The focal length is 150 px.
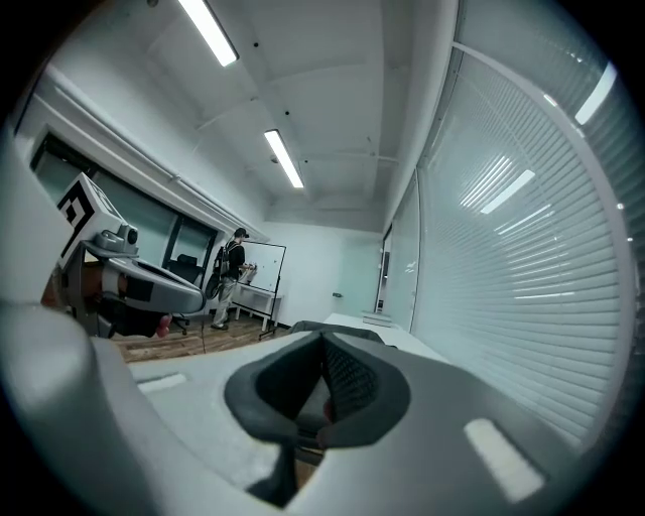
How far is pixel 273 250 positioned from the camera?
2.99 m

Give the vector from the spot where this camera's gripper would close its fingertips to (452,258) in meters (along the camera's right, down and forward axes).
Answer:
(0.660, -0.048, 0.532)

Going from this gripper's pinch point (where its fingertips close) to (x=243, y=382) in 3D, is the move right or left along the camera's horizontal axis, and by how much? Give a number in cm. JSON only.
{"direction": "left", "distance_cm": 2.2}

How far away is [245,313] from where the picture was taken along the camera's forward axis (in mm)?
3457

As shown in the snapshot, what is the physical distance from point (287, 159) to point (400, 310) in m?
2.54

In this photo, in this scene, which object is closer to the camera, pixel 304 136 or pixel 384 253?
pixel 304 136

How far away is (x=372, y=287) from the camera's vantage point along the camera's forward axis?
10.032 ft

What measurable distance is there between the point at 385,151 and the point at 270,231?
10.735 ft

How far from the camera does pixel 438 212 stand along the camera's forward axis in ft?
2.71

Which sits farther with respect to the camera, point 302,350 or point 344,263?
point 344,263

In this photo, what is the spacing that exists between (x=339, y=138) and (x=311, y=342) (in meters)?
2.99

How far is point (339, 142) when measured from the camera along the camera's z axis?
2.29 m

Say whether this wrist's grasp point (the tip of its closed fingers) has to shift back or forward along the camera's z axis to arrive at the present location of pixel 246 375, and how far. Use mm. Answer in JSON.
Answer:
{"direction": "back", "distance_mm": 60}

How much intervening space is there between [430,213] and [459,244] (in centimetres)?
46.5

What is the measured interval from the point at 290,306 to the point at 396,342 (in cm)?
292.0

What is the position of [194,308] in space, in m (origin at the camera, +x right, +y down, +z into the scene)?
(-0.132, 0.052, 0.123)

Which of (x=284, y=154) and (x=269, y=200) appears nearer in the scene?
(x=284, y=154)

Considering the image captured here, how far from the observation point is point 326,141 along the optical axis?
2310 mm

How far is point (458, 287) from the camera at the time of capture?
0.55 m

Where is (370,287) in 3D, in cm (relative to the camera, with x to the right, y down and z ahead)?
(97.3, 63.2, 306.5)

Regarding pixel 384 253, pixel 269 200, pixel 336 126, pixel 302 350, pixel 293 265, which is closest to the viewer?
pixel 302 350

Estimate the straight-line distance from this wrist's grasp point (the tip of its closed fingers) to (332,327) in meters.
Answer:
0.47

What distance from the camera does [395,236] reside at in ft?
6.79

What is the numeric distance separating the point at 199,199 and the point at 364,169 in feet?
10.43

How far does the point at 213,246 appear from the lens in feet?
9.82

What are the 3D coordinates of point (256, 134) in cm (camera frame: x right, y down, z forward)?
(-124.1, -227.0, 220.8)

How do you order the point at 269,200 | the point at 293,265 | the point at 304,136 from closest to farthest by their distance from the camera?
the point at 304,136
the point at 293,265
the point at 269,200
